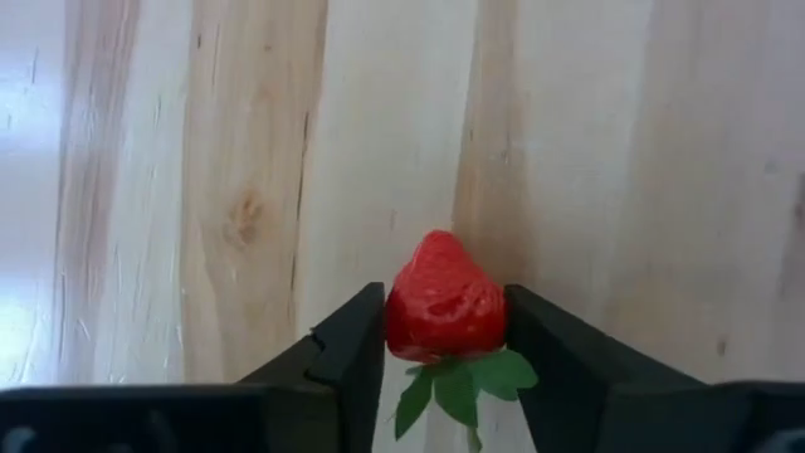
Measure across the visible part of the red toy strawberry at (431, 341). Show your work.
True size ≈ 2.7 cm
Opposite edges: (388, 346), (505, 335)
Size in the image = √((505 − 388)² + (346 − 335)²) = 118 px
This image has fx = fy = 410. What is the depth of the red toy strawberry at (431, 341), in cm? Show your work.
Depth = focal length × true size ÷ size in the image = 410 × 2.7 ÷ 118 = 9.4 cm
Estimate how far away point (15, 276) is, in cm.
14.1
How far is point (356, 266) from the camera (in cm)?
12.5
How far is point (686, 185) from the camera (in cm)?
11.2
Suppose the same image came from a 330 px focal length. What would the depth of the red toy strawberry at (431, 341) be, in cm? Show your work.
Depth = focal length × true size ÷ size in the image = 330 × 2.7 ÷ 118 = 7.6 cm
